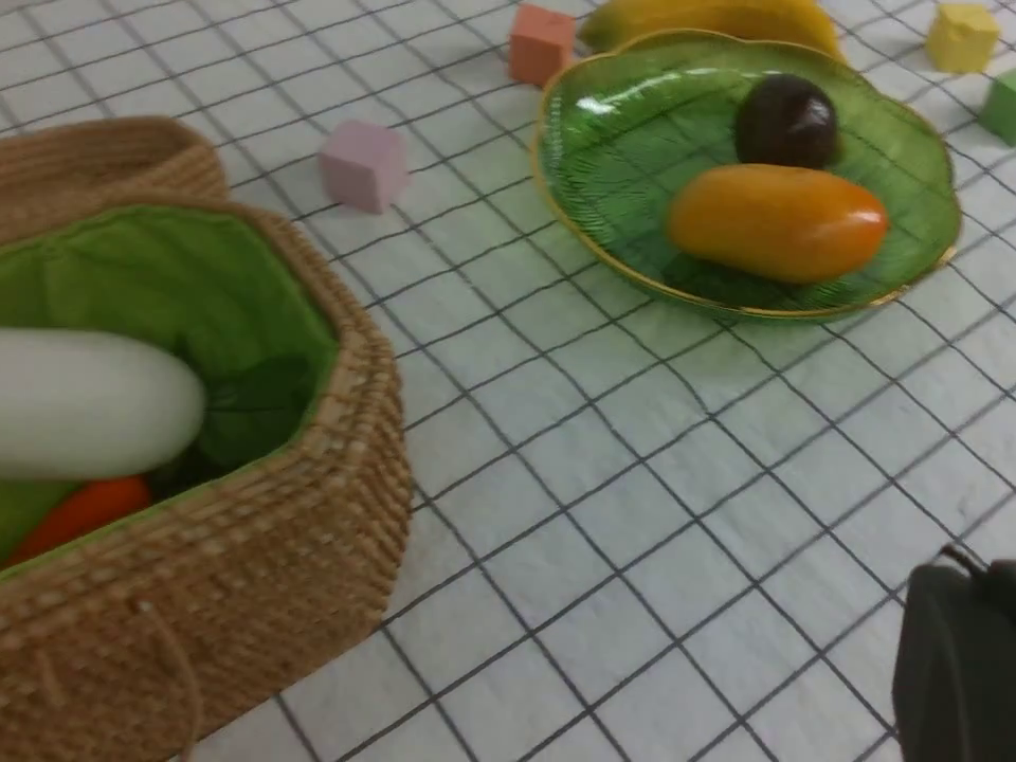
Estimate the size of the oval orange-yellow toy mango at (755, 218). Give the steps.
Real span ≈ 11.4 cm
Edges: (671, 205), (882, 240)
Apparent span = √((882 - 671)² + (240 - 205)²) = 214 px
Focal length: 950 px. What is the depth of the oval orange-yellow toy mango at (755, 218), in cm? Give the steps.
Distance = focal length · real span / apparent span = 950 · 11.4 / 214 = 50.6 cm
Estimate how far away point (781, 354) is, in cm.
52.6
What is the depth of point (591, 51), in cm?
67.3
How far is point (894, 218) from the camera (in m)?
0.556
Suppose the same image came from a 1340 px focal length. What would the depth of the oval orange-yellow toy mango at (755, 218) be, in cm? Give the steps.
Distance = focal length · real span / apparent span = 1340 · 11.4 / 214 = 71.4 cm
